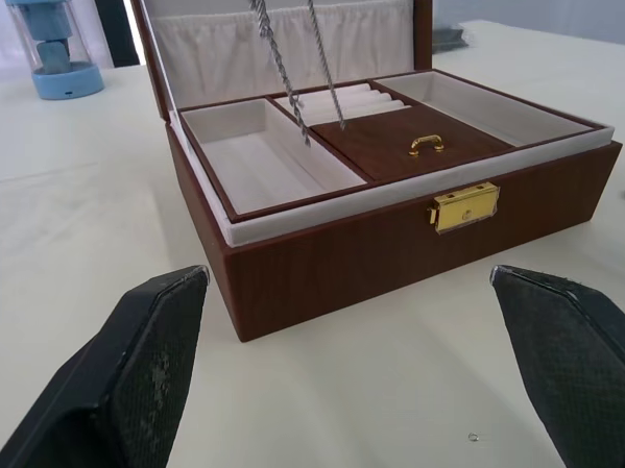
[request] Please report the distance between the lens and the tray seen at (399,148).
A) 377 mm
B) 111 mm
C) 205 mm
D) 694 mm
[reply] C) 205 mm
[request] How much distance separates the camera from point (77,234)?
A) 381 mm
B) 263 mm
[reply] B) 263 mm
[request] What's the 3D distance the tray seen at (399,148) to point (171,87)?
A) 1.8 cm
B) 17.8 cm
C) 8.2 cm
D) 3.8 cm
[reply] B) 17.8 cm
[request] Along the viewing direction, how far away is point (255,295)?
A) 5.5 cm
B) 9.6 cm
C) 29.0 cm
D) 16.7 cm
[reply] D) 16.7 cm
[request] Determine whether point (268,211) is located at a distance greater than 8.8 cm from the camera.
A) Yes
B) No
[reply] A) Yes
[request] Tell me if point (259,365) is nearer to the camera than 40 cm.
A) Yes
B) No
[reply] A) Yes
